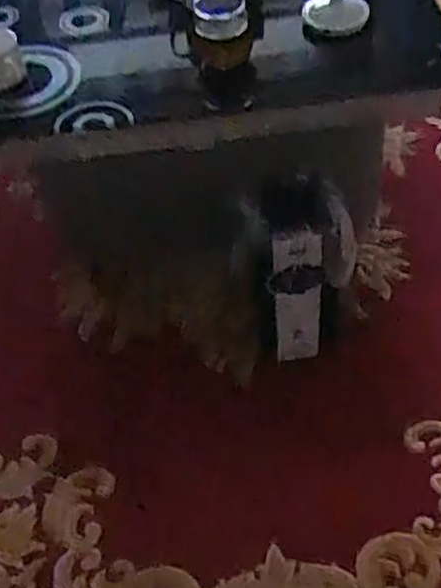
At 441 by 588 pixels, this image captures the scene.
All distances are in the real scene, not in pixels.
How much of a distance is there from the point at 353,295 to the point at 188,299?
29.9 cm

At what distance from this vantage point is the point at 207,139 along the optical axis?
3.800 ft

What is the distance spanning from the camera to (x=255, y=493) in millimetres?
1387

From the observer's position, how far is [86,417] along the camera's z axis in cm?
144.3

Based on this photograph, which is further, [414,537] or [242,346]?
[242,346]

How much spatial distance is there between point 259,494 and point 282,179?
581 millimetres

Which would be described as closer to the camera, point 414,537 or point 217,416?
point 414,537

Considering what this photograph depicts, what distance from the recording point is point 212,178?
1182 millimetres

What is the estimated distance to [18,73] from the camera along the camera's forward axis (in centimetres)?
111.0

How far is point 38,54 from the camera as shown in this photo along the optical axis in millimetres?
1132

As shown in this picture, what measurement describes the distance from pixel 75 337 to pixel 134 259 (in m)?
0.20

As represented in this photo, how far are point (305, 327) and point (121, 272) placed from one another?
334 mm

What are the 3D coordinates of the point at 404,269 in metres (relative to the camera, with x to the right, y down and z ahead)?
(0.351, -0.046, 1.445)

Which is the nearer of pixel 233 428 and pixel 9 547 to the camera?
pixel 9 547

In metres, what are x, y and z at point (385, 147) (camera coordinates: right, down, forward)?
(0.334, -0.293, 1.558)

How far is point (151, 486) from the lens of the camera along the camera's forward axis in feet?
4.75

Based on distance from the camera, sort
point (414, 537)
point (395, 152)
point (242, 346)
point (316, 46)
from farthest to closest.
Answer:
point (395, 152), point (242, 346), point (316, 46), point (414, 537)

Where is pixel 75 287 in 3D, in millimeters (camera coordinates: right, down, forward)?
(-256, -9, 1367)

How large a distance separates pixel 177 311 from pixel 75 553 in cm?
45.7

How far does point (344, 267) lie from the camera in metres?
1.17

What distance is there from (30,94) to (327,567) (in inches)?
31.67

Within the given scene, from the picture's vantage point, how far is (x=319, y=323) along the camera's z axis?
1.32 m

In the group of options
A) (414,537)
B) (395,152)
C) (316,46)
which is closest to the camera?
(414,537)
